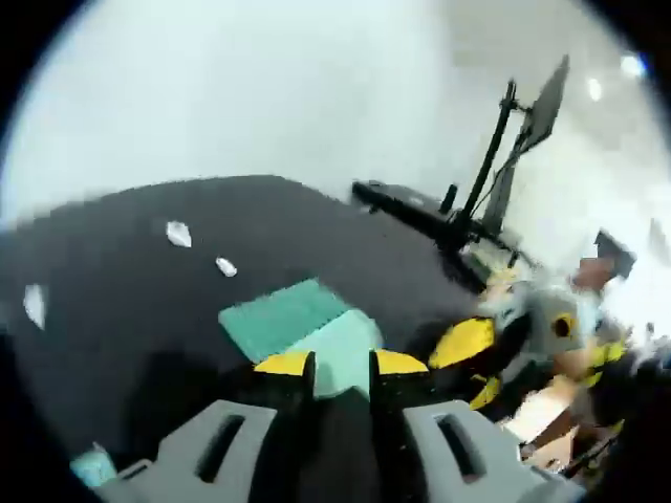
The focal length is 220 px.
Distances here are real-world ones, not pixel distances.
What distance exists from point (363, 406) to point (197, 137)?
59.8 cm

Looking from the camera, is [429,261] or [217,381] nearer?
[217,381]

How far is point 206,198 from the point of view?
391 millimetres

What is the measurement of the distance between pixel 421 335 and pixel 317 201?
435mm

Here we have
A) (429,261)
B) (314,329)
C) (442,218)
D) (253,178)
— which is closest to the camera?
(314,329)

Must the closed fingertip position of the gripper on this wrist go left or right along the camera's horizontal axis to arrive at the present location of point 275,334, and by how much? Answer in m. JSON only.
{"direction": "left", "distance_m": 0.053}

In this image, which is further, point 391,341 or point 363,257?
point 363,257

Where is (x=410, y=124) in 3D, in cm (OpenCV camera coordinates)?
(46.3, -83.9, 122.9)

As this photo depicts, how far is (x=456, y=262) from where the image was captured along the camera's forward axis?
1.469ft

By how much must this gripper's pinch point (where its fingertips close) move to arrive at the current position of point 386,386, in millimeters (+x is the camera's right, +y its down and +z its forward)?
(21, 2, -50)

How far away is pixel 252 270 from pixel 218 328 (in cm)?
9.4

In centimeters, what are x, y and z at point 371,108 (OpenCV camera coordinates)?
(14.8, -66.7, 86.8)

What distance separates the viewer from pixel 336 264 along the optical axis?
31.5 centimetres

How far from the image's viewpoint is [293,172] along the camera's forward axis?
29.27 inches

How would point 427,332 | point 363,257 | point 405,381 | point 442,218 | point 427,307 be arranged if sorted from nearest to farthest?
point 405,381 → point 427,332 → point 427,307 → point 363,257 → point 442,218

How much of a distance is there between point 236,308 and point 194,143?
0.461m

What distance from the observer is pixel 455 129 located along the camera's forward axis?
1.595 m

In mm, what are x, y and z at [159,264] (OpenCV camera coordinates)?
(-209, 14, 195)

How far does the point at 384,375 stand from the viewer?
0.269 feet

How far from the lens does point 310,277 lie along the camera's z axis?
0.891 feet

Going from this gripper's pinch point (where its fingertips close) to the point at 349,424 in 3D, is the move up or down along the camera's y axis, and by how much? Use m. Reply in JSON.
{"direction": "down", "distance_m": 0.072}

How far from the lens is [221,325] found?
166 millimetres

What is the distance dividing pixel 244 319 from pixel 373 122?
3.472 feet

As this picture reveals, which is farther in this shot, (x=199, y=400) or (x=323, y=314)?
(x=323, y=314)

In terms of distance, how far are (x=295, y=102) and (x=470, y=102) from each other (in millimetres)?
1839

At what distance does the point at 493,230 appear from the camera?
0.536 m

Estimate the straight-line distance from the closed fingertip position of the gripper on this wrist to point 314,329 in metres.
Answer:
0.077
